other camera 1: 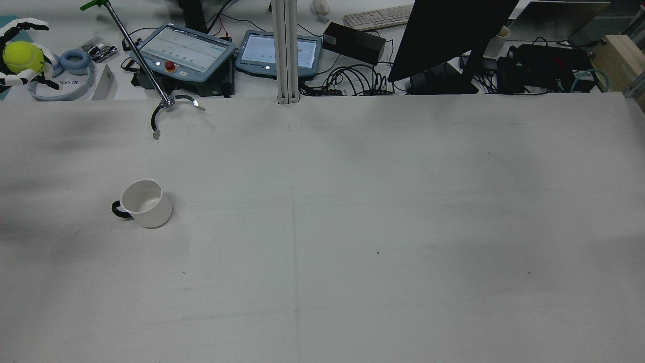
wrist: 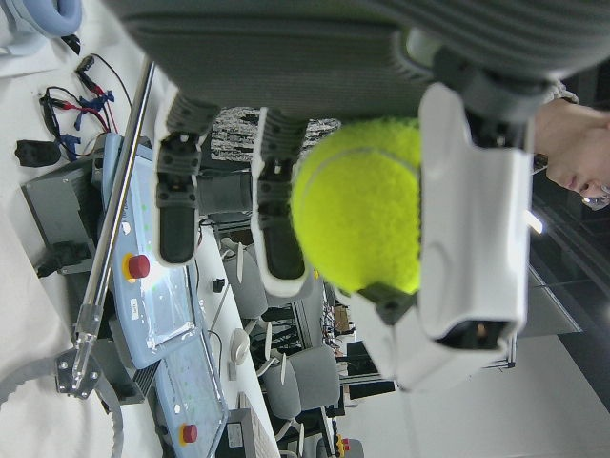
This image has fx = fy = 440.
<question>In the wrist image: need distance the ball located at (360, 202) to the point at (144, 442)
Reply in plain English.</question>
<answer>Best guess: 72.3 centimetres.</answer>
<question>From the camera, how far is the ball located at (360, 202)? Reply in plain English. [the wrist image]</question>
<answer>It's about 11.0 centimetres away.</answer>
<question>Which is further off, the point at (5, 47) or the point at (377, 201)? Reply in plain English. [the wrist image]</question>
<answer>Farther: the point at (5, 47)</answer>
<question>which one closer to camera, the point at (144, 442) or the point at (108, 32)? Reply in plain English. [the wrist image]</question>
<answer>The closer one is the point at (144, 442).</answer>
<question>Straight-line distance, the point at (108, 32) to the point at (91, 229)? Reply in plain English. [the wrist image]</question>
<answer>Looks like 42.7 centimetres.</answer>
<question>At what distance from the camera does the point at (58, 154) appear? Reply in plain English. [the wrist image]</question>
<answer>I'd estimate 58.6 centimetres.</answer>
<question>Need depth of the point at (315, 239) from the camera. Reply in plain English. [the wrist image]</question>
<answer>The camera is 11.8 centimetres from the point at (315, 239).</answer>
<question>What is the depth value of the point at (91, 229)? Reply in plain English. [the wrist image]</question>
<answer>Its depth is about 57.0 centimetres.</answer>
